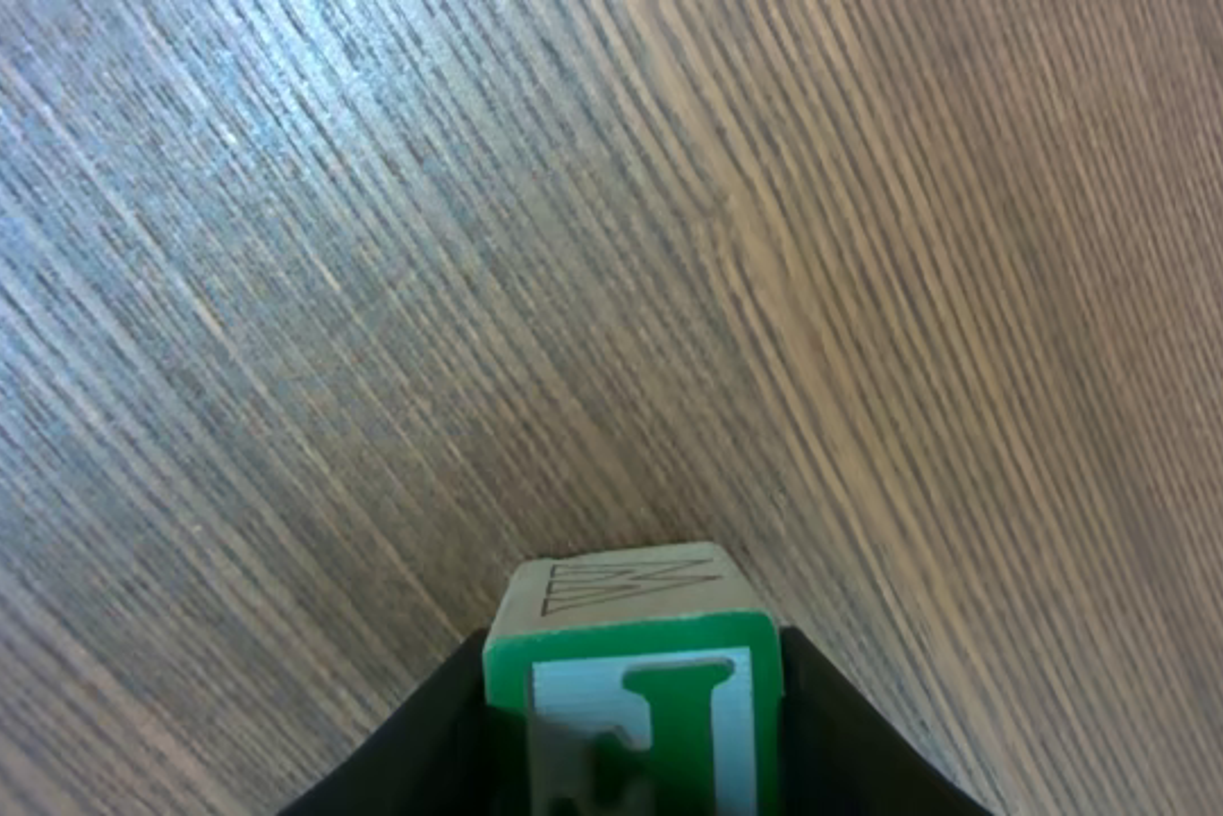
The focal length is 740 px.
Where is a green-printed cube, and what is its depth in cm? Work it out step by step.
Position in the image: (633, 656)
Endpoints: (485, 680), (780, 680)
Span in pixels = 780 − 485 = 295 px
True span ≈ 2.9 cm
Depth = focal length × true span ÷ span in pixels = 740 × 2.9 ÷ 295 = 7.3 cm
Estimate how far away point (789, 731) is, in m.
0.078
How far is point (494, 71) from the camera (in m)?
0.096
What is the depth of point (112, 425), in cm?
8.8
